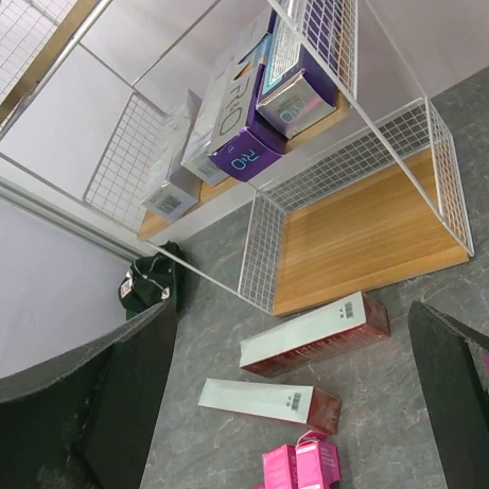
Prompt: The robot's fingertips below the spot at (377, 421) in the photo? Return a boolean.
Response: False

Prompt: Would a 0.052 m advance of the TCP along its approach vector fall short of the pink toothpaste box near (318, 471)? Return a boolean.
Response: False

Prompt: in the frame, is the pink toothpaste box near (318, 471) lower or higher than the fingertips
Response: Lower

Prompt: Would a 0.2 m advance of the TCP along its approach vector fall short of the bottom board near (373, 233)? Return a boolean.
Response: True

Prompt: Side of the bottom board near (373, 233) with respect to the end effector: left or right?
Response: right

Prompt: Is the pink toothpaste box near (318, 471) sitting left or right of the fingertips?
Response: right

